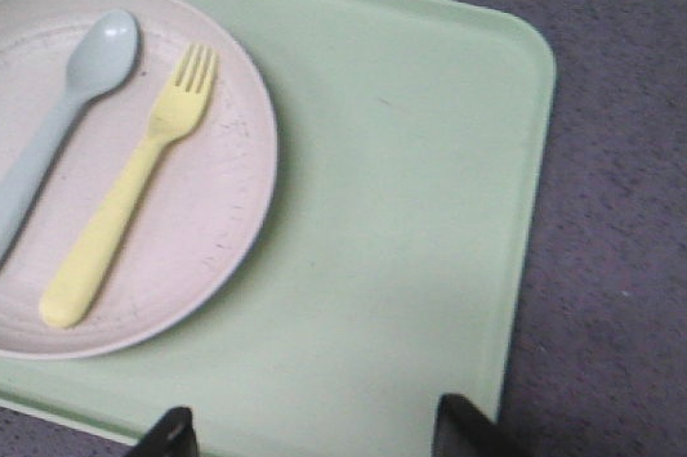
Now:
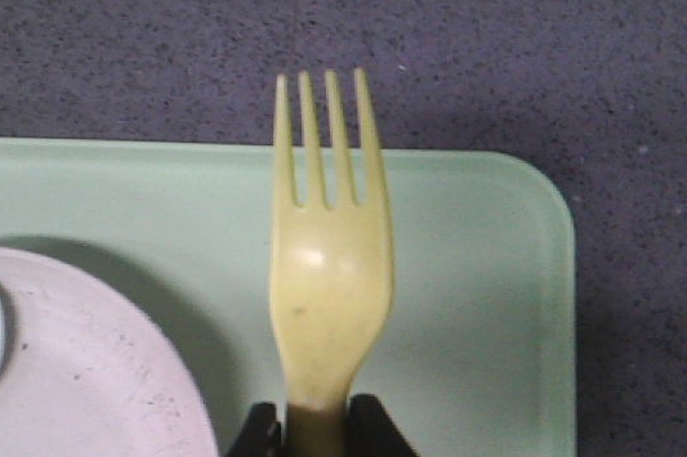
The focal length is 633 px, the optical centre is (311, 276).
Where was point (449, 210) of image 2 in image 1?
[469, 53]
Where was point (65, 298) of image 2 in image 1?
[184, 40]
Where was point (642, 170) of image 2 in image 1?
[613, 59]
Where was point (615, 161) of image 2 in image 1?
[595, 49]
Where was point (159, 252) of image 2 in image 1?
[254, 36]
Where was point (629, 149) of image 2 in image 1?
[606, 44]
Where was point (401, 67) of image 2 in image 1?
out of view
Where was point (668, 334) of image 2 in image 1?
[609, 166]
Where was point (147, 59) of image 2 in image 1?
out of view
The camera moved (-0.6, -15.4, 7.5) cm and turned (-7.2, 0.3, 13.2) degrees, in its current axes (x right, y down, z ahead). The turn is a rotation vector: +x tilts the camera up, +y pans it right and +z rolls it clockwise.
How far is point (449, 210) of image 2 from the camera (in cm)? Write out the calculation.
In image 1: (469, 53)
Lens distortion: small
With the camera's turn undone = (469, 53) rotated by (7.2, -0.3, -13.2) degrees = (407, -73)
Shift in y = -73 - 210 = -283 px
Pixels from centre = -73 - 276 = -349 px
Depth = (focal length * move down - pixels from centre * move ahead) / shift = (633 * (-15.4) - (-349) * 7.5) / (-283) = (-9748.2 - (-2617.5)) / (-283) = -7130.7 / (-283) = 25.2 cm
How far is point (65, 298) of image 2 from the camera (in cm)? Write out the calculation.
In image 1: (184, 40)
Lens distortion: small
With the camera's turn undone = (184, 40) rotated by (7.2, -0.3, -13.2) degrees = (111, -17)
Shift in y = -17 - 298 = -315 px
Pixels from centre = -17 - 276 = -293 px
Depth = (focal length * move down - pixels from centre * move ahead) / shift = (633 * (-15.4) - (-293) * 7.5) / (-315) = (-9748.2 - (-2197.5)) / (-315) = -7550.7 / (-315) = 24.0 cm
